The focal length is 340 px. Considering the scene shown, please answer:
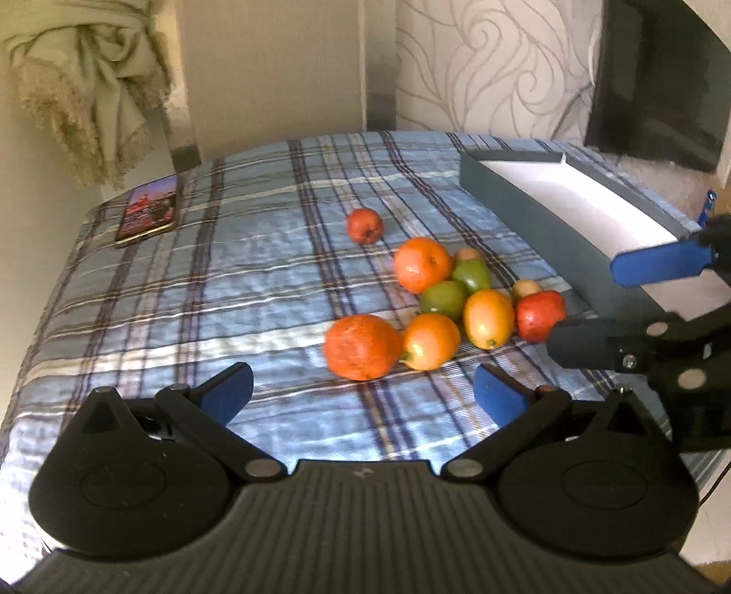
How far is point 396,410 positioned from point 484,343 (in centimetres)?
6.3

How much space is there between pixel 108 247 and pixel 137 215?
56 millimetres

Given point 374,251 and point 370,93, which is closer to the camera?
point 374,251

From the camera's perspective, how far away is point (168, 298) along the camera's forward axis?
235 millimetres

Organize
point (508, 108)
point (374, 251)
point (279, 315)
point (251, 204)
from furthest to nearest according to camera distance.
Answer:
point (508, 108) > point (251, 204) > point (374, 251) > point (279, 315)

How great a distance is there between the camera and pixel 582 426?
0.245ft

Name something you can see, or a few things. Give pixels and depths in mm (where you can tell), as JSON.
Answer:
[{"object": "knotted beige curtain", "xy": [87, 87]}, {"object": "blue plaid cloth", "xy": [229, 283], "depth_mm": 247}]

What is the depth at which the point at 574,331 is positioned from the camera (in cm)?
12.7

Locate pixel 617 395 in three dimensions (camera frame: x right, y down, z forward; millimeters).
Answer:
(73, 31, 75)

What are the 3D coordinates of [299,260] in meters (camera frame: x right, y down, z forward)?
(-0.051, -0.021, 0.267)

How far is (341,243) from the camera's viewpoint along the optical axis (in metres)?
0.284

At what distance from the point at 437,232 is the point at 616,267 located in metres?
0.180

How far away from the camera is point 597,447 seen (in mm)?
57

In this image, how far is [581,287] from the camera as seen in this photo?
0.218 meters

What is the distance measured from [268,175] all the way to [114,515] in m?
0.405

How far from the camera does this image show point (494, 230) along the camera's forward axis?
297 millimetres

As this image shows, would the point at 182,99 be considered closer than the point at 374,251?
No

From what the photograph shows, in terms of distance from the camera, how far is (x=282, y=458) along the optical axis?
0.453 feet
